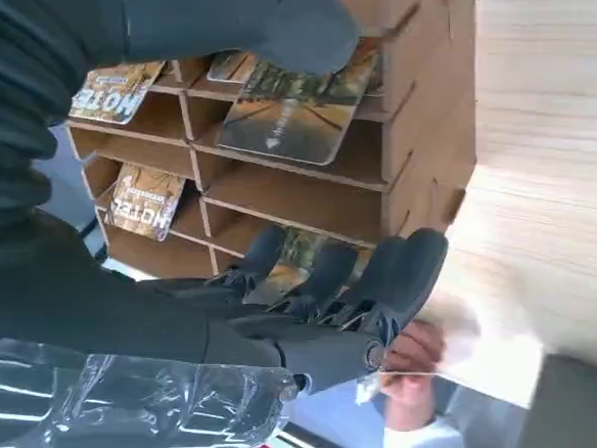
The spot at pixel (595, 209) sits 228 millimetres from the camera.
Along the camera's viewing axis, the spot at pixel (153, 191) is 240 millimetres out.
From where the picture was taken, the spot at pixel (540, 40) is about 180 millimetres away.
As the crow flies, the spot at pixel (540, 40) to the spot at pixel (467, 306) is 264 millimetres.
The estimated distance from the spot at pixel (595, 209) to the spot at pixel (371, 73) is 168 millimetres.
Seen from the camera, the spot at pixel (506, 113) lies at a depth of 216 millimetres.
The z-distance from the camera to the spot at pixel (467, 306) is 388 millimetres.
